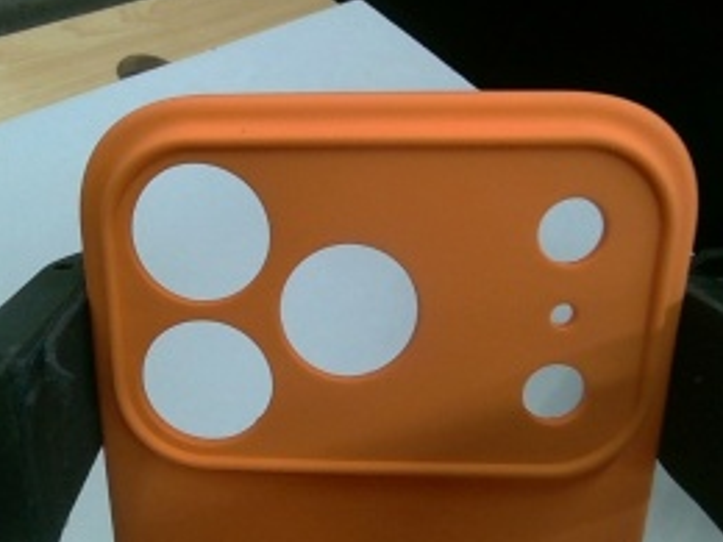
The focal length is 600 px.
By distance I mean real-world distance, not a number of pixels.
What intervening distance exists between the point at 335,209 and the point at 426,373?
0.025 metres

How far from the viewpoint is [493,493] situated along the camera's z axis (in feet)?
0.281

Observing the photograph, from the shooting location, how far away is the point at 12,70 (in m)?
0.419

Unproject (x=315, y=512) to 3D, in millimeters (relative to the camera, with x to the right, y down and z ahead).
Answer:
(-7, 34, 85)

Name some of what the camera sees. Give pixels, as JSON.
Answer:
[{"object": "case", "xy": [390, 357]}]

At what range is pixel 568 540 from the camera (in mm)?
89

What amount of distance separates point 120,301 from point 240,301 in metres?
0.016

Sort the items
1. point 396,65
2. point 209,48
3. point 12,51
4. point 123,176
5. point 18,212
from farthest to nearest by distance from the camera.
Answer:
point 396,65
point 209,48
point 12,51
point 18,212
point 123,176

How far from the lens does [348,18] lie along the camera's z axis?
58.2 centimetres

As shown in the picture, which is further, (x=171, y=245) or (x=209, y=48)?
(x=209, y=48)

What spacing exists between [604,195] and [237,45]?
0.477 m

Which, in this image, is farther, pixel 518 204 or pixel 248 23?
pixel 248 23

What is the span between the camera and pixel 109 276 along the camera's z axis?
0.250ft

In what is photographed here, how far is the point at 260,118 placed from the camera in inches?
2.83

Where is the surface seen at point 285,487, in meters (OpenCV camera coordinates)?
(-0.011, 0.030, 0.083)

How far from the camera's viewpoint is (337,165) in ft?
0.244

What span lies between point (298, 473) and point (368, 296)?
1.009 ft

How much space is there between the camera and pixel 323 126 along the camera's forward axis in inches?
2.85
